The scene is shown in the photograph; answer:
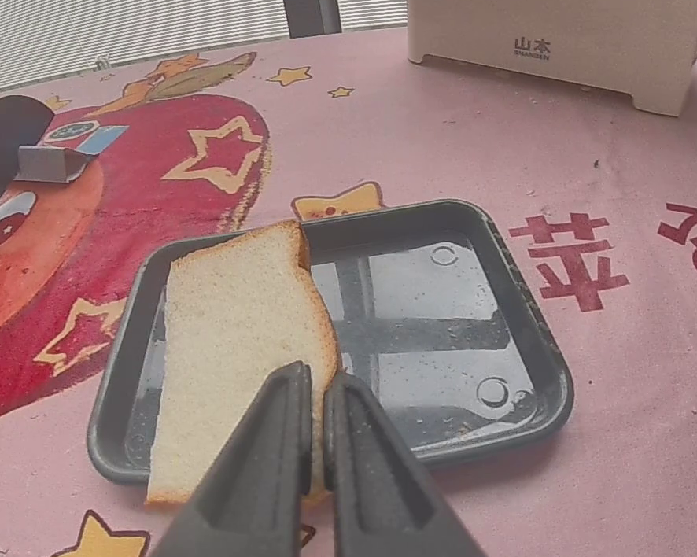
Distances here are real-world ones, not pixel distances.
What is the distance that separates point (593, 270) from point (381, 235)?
92 millimetres

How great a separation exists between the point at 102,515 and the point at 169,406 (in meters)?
0.07

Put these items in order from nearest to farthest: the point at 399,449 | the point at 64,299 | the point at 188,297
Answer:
the point at 399,449, the point at 188,297, the point at 64,299

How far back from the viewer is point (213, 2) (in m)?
0.71

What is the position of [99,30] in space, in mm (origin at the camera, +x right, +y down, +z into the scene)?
(-611, -570, 760)

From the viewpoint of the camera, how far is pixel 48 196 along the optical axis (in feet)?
0.81

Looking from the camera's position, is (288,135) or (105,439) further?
(288,135)

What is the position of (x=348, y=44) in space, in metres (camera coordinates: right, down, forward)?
(0.003, -0.228, 0.359)

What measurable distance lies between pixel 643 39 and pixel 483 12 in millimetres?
112

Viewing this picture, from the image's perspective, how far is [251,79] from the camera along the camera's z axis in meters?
0.33

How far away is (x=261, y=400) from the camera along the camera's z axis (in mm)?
83

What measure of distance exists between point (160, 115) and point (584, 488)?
1.184 ft

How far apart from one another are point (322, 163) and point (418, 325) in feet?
0.40

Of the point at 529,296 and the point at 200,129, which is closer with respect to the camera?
the point at 529,296

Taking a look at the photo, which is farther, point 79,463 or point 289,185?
point 289,185

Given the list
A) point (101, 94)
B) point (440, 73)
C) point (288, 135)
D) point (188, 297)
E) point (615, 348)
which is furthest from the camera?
point (101, 94)

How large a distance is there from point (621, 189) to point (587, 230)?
0.134 feet

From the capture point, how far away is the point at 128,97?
0.34 m

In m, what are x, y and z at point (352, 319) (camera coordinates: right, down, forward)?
(0.002, 0.016, 0.160)

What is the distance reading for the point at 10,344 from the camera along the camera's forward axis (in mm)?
166

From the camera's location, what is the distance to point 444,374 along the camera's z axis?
14.2 centimetres

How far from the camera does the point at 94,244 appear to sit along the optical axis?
0.681 feet

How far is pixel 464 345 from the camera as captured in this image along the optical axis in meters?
0.15
